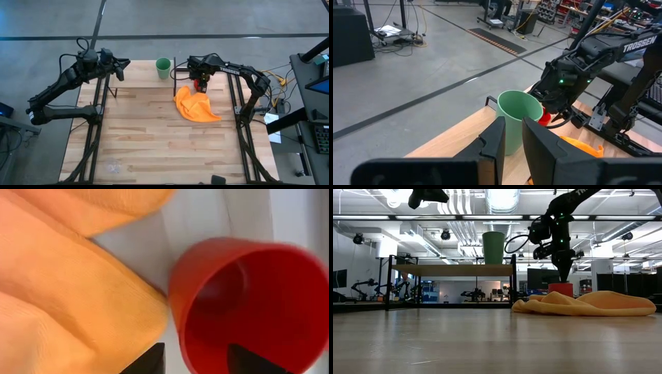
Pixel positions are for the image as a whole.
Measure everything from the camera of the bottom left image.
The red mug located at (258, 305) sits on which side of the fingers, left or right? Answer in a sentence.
To grasp the red mug located at (258, 305), the jaws have to slide right.
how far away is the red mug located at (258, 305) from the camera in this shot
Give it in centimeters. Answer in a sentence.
The red mug located at (258, 305) sits 18.2 centimetres from the camera.
